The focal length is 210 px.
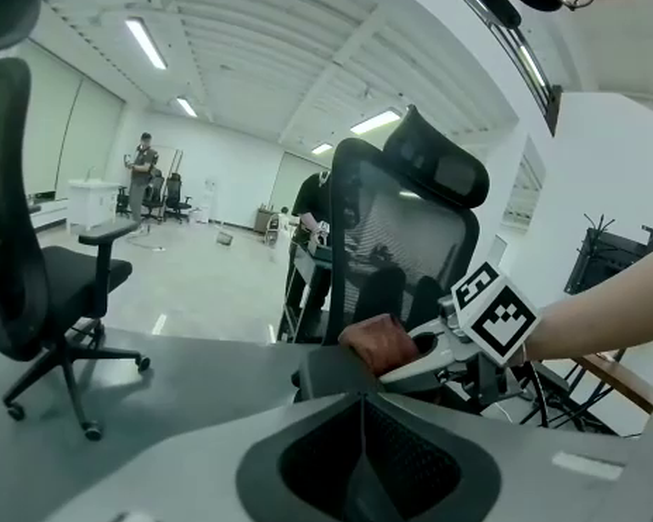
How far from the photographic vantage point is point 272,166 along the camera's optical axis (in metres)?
5.605

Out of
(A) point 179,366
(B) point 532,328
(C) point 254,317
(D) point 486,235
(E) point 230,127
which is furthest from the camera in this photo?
(E) point 230,127

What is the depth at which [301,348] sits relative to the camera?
51.91 inches

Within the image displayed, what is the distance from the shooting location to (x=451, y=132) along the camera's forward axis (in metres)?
2.572

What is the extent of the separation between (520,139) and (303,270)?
2.288m

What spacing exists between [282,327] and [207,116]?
5493 millimetres

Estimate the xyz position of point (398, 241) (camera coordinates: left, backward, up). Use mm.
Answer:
(-166, -475, 49)

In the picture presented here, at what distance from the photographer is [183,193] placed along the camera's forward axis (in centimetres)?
513.6

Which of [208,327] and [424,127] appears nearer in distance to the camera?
[424,127]

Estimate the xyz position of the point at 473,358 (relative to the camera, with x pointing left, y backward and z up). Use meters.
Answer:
(-0.139, -0.159, -0.092)

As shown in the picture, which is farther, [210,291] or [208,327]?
[210,291]

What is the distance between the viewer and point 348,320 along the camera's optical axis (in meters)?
0.431

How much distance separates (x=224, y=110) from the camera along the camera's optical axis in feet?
13.772

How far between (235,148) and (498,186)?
579.9cm

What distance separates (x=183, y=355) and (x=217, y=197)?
5.446 meters

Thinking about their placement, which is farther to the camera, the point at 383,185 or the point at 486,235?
the point at 486,235

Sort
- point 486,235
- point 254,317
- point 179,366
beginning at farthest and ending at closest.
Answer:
point 254,317 > point 486,235 > point 179,366

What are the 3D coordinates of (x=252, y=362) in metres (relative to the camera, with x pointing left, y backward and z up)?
(0.418, -1.073, -0.537)

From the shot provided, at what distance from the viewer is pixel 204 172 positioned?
17.037 ft

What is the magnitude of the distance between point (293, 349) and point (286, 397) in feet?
1.268

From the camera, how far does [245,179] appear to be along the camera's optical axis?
5.502 m

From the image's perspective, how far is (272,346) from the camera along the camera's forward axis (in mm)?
1255

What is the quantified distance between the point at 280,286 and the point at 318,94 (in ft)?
9.536
